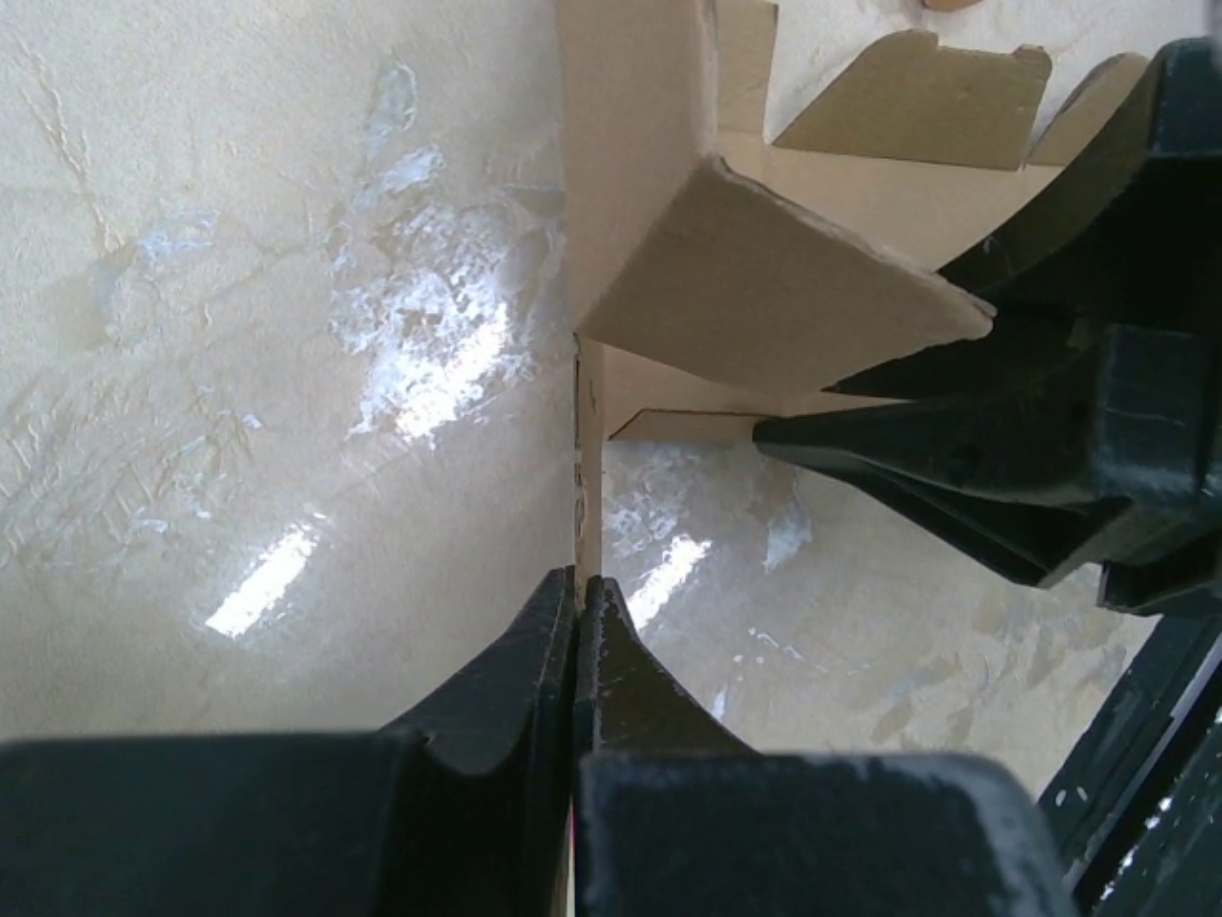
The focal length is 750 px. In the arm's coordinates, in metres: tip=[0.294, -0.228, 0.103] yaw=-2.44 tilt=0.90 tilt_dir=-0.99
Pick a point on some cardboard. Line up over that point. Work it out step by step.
Cardboard: at (919, 100)
Where the gripper would land: (549, 555)
Gap right in the image ~ 0.115 m
Gap up in the image ~ 0.147 m
Image right, in the arm's axes = (cos(yaw), sin(yaw)) = (cos(-2.44), sin(-2.44)) = (-0.764, -0.645)
Image up, in the arm's axes = (-sin(yaw), cos(yaw)) = (0.645, -0.764)
Move = gap right * image right + gap up * image up = 0.115 * (-0.764, -0.645) + 0.147 * (0.645, -0.764) = (0.007, -0.186) m
New position = tip + move = (0.294, -0.228) + (0.007, -0.186) = (0.301, -0.414) m
Length of the move = sqrt(0.007**2 + (-0.186)**2) = 0.186 m
Already lined up (within 0.02 m)? 0.186 >= 0.02, so no
